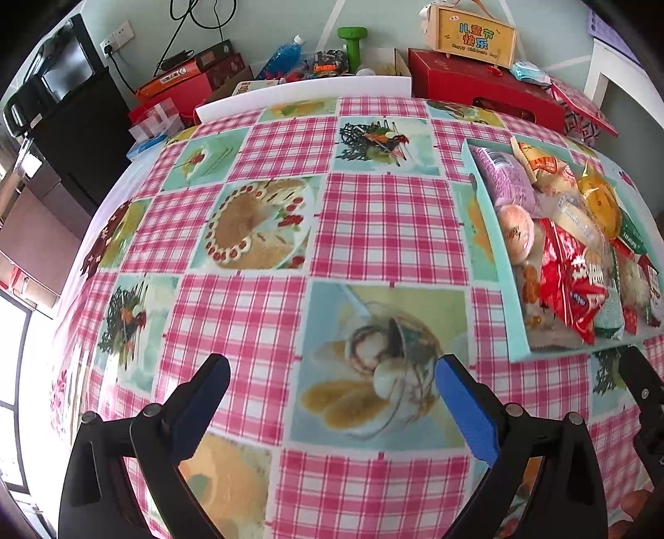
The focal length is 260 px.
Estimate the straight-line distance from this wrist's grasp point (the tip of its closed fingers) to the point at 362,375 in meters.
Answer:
0.043

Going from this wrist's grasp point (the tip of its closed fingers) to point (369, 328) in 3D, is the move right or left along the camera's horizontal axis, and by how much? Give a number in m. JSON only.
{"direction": "right", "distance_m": 0.027}

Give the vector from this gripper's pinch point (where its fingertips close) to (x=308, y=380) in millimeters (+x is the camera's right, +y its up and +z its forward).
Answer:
(-15, -29, 31)

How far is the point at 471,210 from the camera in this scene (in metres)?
0.210

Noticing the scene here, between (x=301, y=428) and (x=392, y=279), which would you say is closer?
(x=301, y=428)

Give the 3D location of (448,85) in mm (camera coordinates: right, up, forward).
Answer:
(216, 367, 324)

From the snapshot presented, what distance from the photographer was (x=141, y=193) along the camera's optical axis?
29.9 centimetres

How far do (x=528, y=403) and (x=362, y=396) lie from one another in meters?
0.127

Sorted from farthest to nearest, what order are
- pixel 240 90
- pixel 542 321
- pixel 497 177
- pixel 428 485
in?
1. pixel 240 90
2. pixel 497 177
3. pixel 542 321
4. pixel 428 485

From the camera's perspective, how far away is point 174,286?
0.699 ft

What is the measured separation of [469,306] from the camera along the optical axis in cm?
17.0

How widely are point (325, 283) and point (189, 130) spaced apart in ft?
1.363

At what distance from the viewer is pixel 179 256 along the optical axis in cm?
22.9

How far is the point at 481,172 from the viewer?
0.207 metres

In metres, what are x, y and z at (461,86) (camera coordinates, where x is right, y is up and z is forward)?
(0.242, 0.369, 0.318)

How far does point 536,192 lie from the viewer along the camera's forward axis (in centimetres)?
20.0

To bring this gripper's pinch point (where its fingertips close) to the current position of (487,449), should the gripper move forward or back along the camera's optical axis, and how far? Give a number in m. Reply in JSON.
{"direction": "back", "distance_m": 0.075}

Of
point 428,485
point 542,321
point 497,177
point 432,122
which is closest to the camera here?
point 428,485

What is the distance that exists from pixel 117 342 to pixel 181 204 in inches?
7.18

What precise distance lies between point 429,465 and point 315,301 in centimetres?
14.3

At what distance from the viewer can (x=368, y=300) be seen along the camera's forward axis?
18.3 centimetres

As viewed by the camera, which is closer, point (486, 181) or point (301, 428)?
point (301, 428)

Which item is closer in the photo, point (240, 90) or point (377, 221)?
point (377, 221)

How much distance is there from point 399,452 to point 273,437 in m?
0.083

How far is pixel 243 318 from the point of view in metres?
0.189

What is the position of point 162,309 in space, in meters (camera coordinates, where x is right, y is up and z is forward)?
(-0.160, -0.023, 0.204)

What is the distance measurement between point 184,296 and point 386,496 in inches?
8.98
